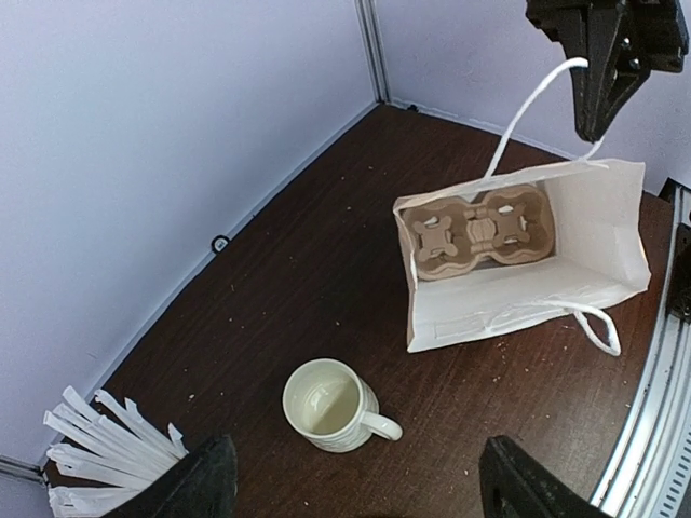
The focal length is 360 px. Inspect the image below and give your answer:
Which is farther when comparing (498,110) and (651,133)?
(498,110)

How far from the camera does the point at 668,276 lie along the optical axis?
1.412ft

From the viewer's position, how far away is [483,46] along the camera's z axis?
60.9 cm

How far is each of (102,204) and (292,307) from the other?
0.34m

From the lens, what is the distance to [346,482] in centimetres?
38.7

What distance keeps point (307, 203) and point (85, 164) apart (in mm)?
398

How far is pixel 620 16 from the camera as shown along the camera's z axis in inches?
5.00

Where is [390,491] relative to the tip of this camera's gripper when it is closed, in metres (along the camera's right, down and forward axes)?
(0.040, 0.207, 0.278)

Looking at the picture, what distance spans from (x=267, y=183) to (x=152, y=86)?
0.32 m

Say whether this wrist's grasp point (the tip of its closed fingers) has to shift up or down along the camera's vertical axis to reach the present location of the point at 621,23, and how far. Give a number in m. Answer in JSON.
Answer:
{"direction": "up", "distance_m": 0.187}

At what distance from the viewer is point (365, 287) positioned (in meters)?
0.54

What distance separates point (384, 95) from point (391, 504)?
87.5 centimetres

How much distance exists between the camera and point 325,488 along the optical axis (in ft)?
1.27

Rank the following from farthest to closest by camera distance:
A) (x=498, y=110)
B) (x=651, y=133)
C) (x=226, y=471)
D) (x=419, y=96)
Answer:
(x=419, y=96) > (x=498, y=110) > (x=651, y=133) > (x=226, y=471)

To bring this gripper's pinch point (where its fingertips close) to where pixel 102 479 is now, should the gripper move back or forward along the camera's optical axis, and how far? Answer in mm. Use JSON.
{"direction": "forward", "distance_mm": 170}

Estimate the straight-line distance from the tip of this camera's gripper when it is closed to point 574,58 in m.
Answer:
0.23

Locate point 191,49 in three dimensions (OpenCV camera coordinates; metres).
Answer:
(-0.260, -0.351, 0.465)

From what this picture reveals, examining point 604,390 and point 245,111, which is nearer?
point 604,390

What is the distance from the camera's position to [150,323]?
1.947 feet

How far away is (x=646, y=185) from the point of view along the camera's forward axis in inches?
22.52

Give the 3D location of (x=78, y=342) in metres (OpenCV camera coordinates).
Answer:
(-0.482, 0.127, 0.499)

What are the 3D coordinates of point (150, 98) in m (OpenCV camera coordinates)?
(-0.313, -0.262, 0.455)

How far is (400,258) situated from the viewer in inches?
21.94

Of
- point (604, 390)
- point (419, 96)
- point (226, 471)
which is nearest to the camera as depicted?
point (226, 471)

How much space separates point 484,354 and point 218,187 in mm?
530

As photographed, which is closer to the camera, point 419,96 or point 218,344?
point 218,344

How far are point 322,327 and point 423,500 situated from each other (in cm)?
27.4
